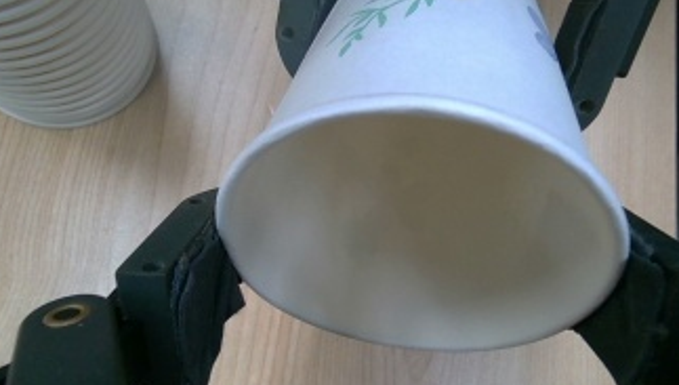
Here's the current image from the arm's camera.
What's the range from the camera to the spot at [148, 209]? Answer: 18.4 centimetres.
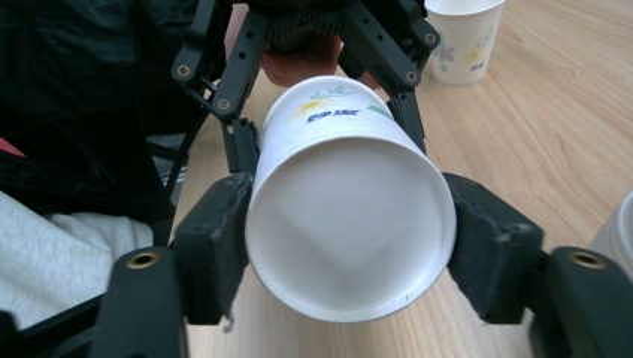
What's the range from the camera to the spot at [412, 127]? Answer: 15.0 centimetres.
